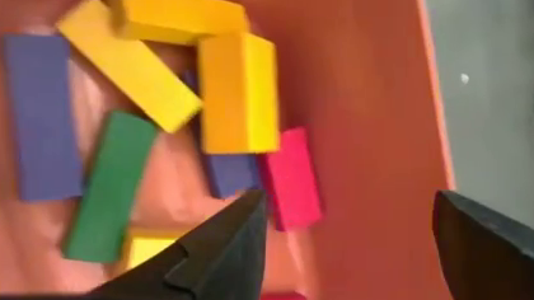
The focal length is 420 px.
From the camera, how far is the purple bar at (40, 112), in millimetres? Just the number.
194
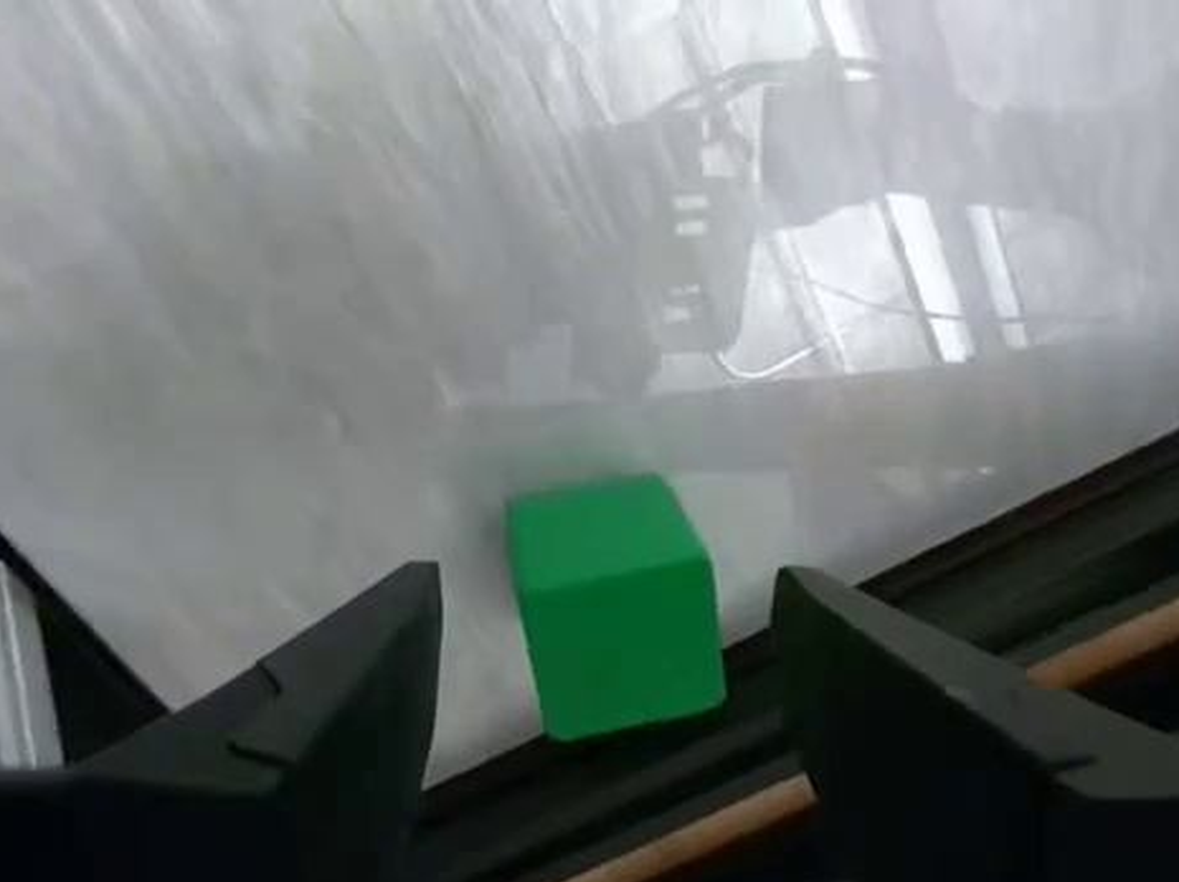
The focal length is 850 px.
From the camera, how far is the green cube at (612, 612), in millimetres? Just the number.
130
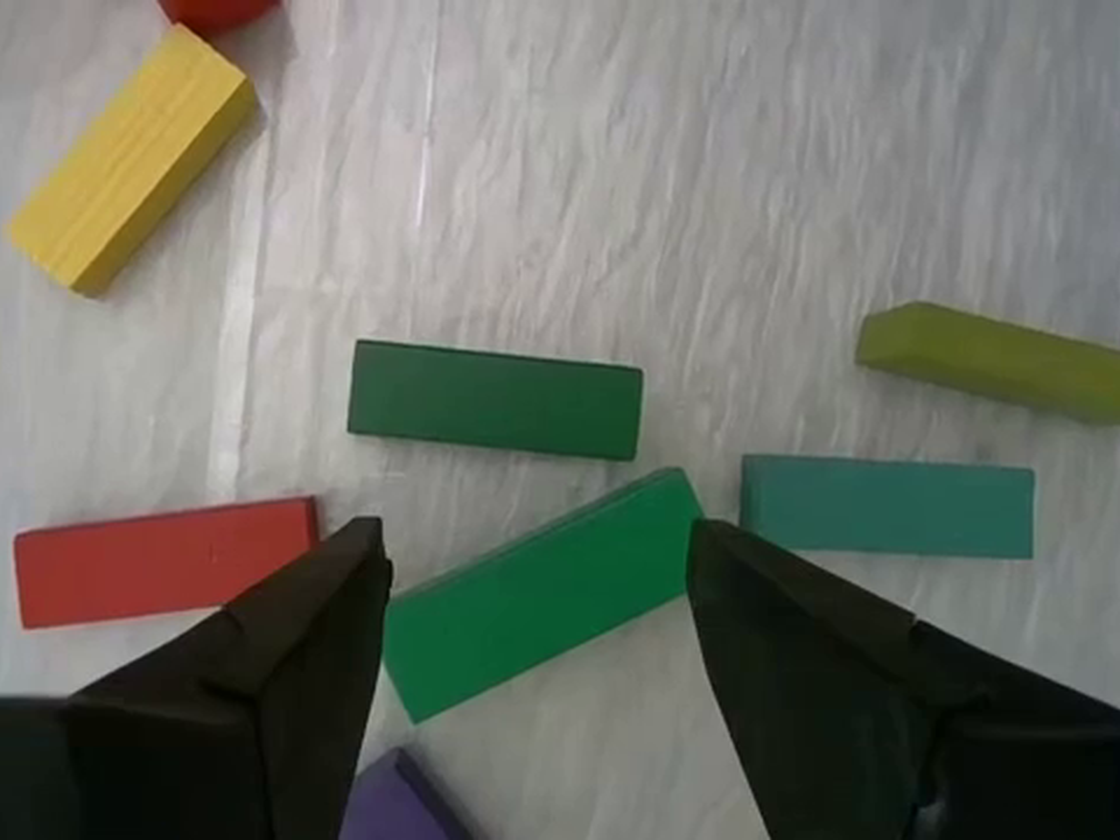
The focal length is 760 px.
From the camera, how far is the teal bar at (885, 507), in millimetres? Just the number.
193
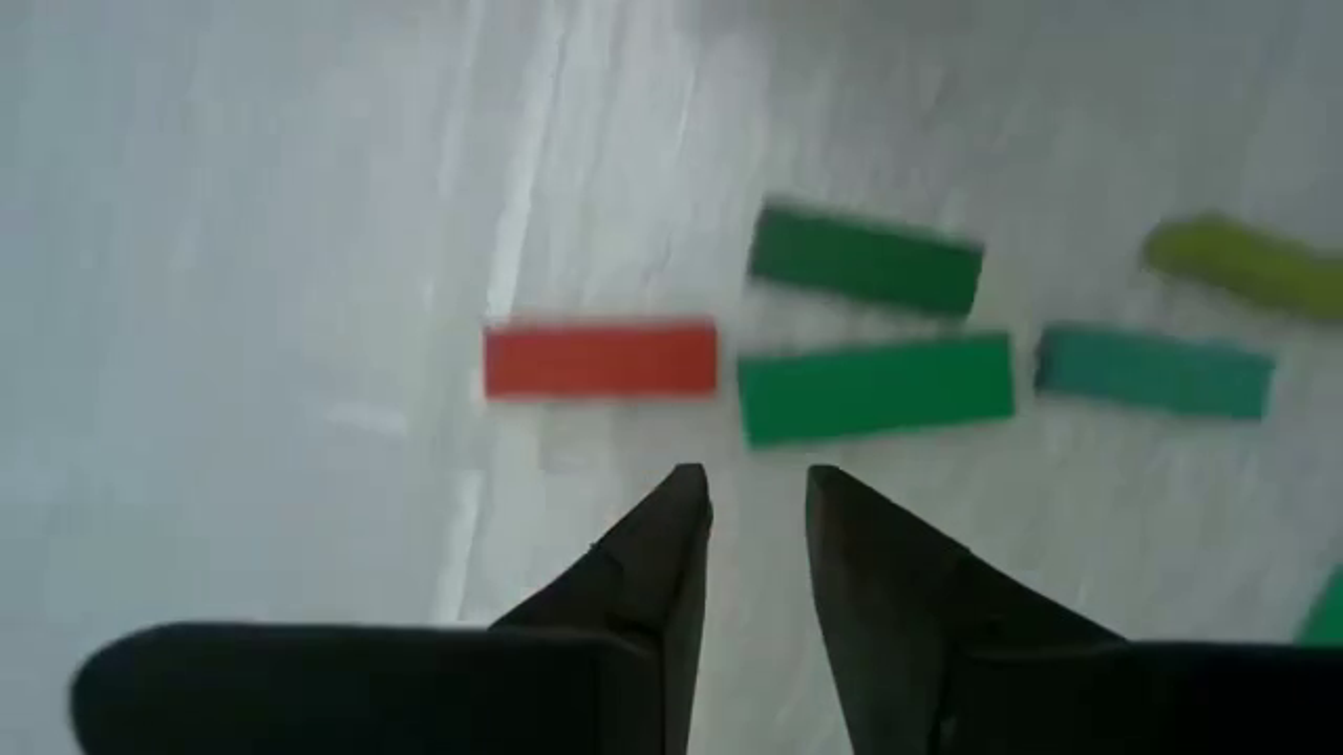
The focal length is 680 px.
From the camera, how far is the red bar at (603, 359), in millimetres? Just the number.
225
